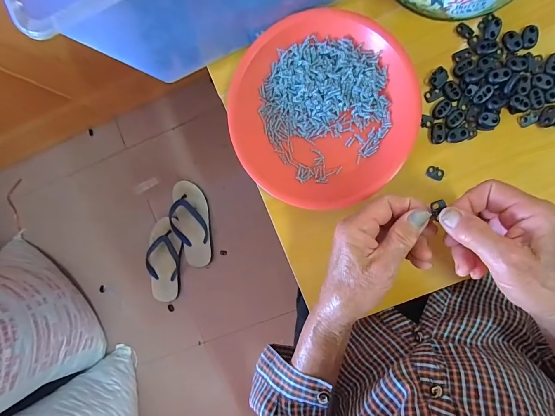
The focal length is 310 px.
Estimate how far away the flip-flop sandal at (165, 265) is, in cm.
89.8
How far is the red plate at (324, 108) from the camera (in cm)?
33.8
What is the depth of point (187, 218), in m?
0.857
